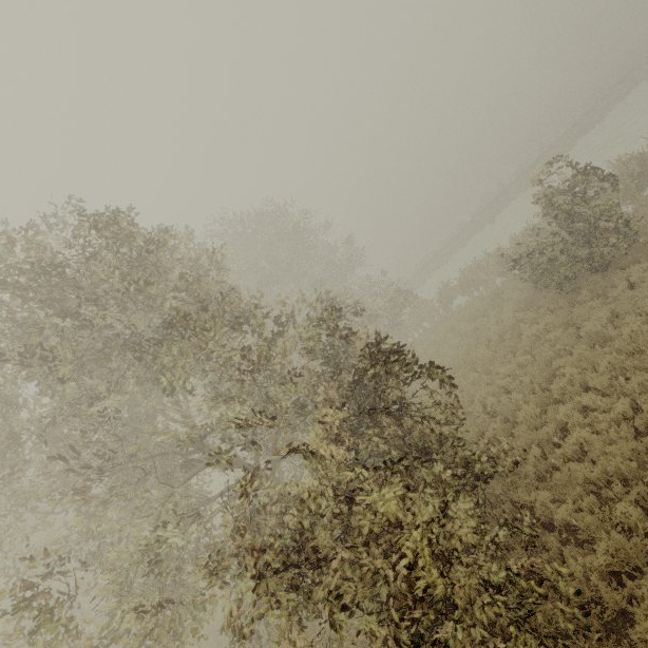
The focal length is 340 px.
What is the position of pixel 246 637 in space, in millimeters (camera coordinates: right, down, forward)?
(-862, 3482, 3762)

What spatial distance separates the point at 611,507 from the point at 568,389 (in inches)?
135

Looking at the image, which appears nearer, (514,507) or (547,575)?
(547,575)

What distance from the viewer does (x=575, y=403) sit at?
889 centimetres

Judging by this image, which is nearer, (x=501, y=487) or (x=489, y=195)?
(x=501, y=487)

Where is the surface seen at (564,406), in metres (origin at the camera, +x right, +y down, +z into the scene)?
(6.13, 2.10, 8.65)

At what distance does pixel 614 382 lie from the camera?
8.41 metres

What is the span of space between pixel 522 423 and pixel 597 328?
12.1 feet

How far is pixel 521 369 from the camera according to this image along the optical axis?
11.5m

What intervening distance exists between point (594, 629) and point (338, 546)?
4.49m

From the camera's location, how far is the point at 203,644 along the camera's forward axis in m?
15.0

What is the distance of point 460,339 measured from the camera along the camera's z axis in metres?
17.9

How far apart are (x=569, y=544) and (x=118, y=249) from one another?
1049cm

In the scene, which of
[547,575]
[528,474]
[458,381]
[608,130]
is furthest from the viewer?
[608,130]

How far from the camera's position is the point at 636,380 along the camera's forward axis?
25.0 ft

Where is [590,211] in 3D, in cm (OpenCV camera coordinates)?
(856, -362, 1086)

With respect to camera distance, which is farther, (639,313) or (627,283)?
(627,283)

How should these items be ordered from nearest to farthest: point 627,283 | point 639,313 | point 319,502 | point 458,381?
point 319,502 < point 639,313 < point 627,283 < point 458,381

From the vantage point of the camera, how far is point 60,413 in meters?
6.86
